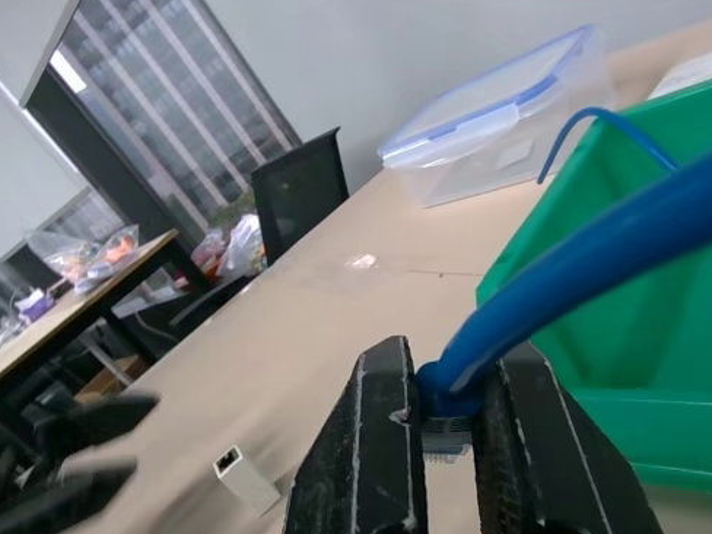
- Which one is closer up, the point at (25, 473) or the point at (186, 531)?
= point at (25, 473)
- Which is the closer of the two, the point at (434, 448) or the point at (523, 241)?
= point at (434, 448)
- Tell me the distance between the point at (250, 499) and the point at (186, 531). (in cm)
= 6.8
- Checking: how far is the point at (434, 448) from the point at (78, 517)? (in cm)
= 26.3
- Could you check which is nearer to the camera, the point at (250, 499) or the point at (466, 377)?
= point at (466, 377)
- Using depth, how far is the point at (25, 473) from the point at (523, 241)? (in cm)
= 25.9
